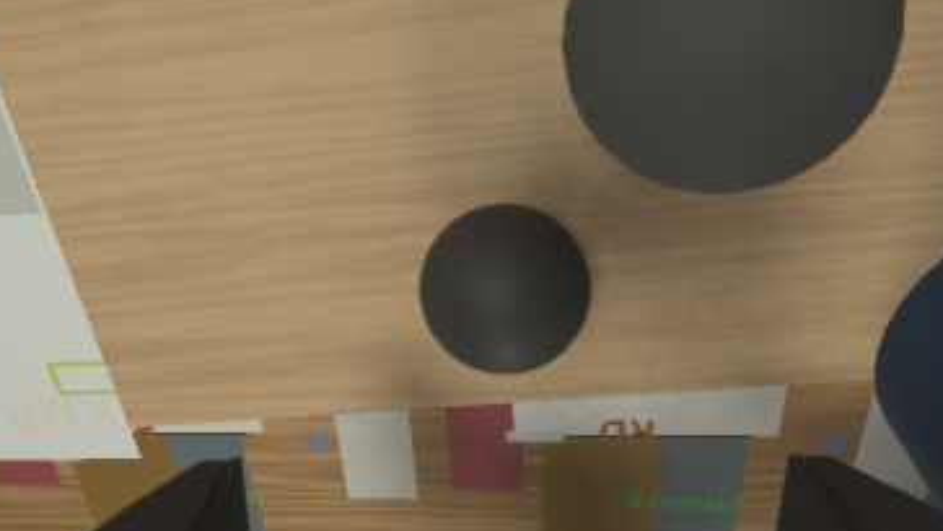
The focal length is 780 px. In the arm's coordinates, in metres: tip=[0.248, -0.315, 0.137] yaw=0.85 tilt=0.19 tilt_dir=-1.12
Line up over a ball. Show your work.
Ball: at (503, 288)
Spot straight below the gripper: (510, 302)
Gap right in the picture ≈ -0.001 m
Gap up in the picture ≈ 0.003 m
Picture right, in the arm's axes = (cos(yaw), sin(yaw)) = (cos(0.85), sin(0.85)) = (0.660, 0.751)
Picture up, in the arm's axes = (-sin(yaw), cos(yaw)) = (-0.751, 0.660)
Move = gap right · picture right + gap up · picture up = -0.001 · (0.660, 0.751) + 0.003 · (-0.751, 0.660) = (-0.003, 0.001) m
New position = tip + move = (0.248, -0.315) + (-0.003, 0.001) = (0.245, -0.314) m
Distance to move = √((-0.003)² + 0.001²) = 0.003 m
Already lined up (within 0.02 m)? 0.003 < 0.02, so yes
